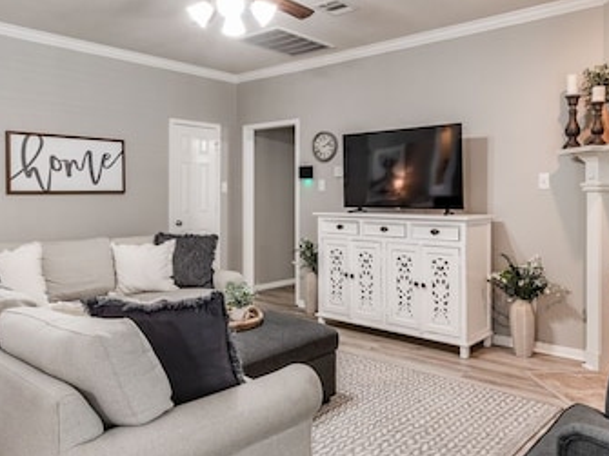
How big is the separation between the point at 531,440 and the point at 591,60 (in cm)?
272

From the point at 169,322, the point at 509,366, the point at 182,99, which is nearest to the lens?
the point at 169,322

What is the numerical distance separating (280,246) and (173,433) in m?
5.58

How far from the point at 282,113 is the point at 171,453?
4.73m

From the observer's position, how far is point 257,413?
5.70ft

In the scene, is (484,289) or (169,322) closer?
(169,322)

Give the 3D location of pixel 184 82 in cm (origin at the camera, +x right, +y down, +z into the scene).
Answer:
(-129, -158, 573)

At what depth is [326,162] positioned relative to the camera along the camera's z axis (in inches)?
217

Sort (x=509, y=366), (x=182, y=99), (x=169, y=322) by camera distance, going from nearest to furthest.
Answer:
(x=169, y=322) → (x=509, y=366) → (x=182, y=99)

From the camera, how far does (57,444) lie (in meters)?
1.38

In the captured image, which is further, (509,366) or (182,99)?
(182,99)

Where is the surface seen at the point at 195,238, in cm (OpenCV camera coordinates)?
(-95, 9, 470)

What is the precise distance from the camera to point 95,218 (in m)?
5.09

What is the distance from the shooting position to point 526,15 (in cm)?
406

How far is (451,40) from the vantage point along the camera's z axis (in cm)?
452

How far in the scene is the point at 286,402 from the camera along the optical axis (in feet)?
6.03

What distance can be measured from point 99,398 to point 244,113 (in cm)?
508

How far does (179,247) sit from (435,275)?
2165 mm

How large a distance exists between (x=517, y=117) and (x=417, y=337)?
1.95 meters

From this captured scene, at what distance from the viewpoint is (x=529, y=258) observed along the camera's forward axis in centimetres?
420

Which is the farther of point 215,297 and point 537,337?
point 537,337

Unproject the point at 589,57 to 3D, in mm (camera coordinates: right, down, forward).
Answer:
(2088, -1253, 3819)

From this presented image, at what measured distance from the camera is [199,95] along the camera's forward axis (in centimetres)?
588
